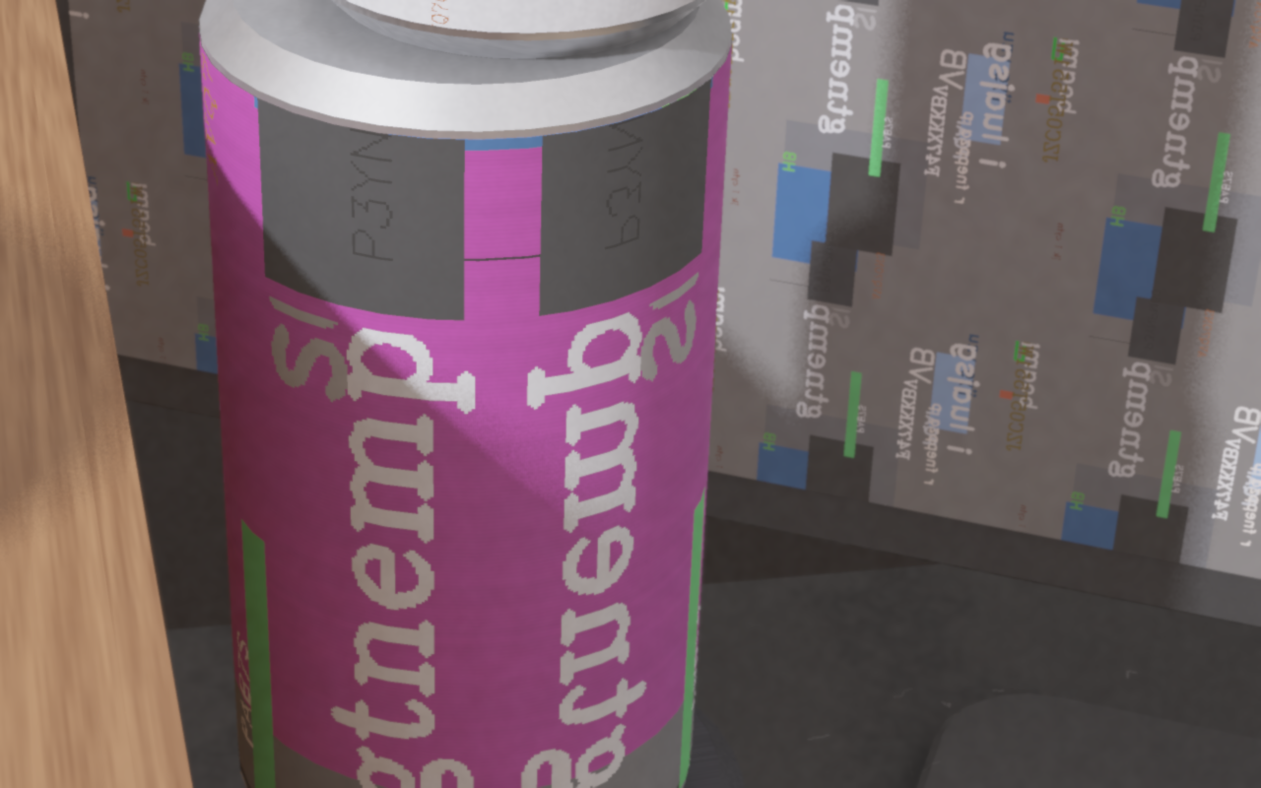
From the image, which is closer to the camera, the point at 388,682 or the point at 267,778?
the point at 388,682

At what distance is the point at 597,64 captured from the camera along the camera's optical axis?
12.10 inches

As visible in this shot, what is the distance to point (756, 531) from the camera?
2.914ft

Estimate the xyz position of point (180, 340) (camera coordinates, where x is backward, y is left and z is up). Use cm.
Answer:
(-54.7, 9.4, 1.1)

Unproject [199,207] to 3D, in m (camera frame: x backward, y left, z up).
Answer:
(-0.530, 0.087, 0.038)

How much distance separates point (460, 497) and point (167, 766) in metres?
0.132

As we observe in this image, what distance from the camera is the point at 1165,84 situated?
45.5 centimetres

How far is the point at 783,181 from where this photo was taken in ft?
1.596

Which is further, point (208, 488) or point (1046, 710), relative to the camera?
point (208, 488)

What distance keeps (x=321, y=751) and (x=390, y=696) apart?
0.054ft

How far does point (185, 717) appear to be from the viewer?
0.629 metres

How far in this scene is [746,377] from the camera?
510 mm

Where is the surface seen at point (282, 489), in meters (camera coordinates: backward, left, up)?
(-0.335, 0.044, -0.012)

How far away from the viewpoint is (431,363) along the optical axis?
0.315 meters

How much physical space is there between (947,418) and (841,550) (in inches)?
15.82

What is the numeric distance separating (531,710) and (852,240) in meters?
0.169

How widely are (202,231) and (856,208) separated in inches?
5.38

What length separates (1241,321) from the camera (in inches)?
18.59

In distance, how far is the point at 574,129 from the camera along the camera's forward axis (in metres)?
0.303

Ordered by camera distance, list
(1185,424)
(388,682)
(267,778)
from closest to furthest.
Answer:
(388,682), (267,778), (1185,424)

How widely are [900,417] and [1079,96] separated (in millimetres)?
76

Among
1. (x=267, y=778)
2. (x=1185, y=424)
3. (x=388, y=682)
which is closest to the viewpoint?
(x=388, y=682)
